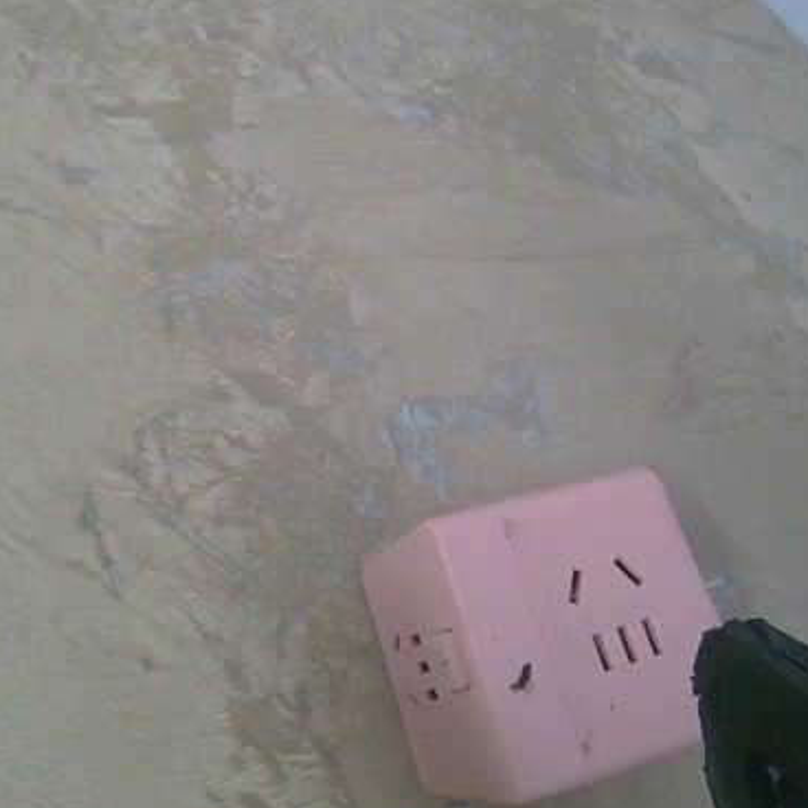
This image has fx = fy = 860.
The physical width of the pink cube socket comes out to 3.1 in.
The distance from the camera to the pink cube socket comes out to 7.1 in.
